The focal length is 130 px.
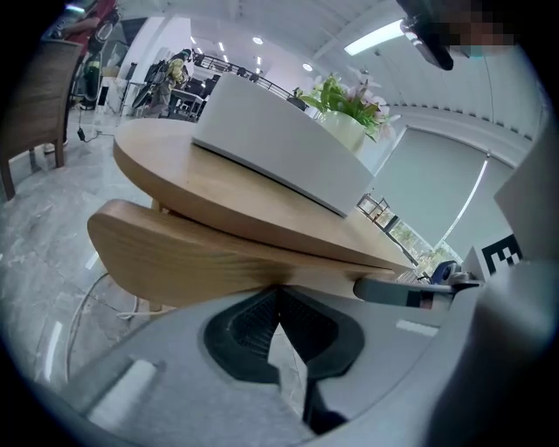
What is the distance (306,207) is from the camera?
14.0 cm

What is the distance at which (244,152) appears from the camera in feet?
0.423

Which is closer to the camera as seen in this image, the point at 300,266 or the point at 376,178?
the point at 300,266

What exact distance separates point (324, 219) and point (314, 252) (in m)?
0.052

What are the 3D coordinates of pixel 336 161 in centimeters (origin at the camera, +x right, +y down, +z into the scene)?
(7.2, -7.4, 15.1)

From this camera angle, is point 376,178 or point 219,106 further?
point 376,178

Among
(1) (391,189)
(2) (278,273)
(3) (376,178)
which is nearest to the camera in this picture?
(2) (278,273)

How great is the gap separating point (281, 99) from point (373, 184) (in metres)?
3.072

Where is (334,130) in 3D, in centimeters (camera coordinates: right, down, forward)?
(9.8, -16.0, 19.7)

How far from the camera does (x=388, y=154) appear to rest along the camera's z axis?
2.136 meters

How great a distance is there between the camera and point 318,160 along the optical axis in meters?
0.146

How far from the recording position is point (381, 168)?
2.274 meters

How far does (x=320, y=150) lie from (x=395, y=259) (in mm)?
250

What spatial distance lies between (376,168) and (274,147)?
3153 mm

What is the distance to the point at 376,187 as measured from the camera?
2292 mm

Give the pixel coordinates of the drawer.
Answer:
(175, 263)

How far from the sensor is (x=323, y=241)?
0.097m

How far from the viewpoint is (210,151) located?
0.416ft
